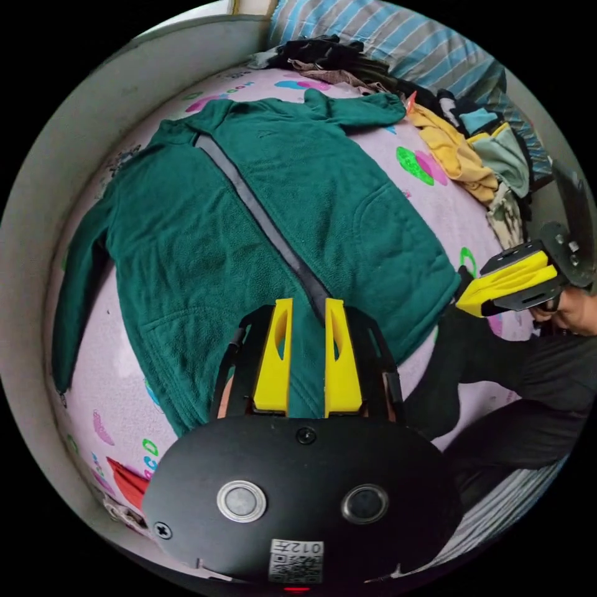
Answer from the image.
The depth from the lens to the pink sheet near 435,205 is 0.322 m.
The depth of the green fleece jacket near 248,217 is 0.239 m.
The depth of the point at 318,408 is 0.214 m.
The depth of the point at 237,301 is 0.223 m.
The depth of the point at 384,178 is 0.268 m.
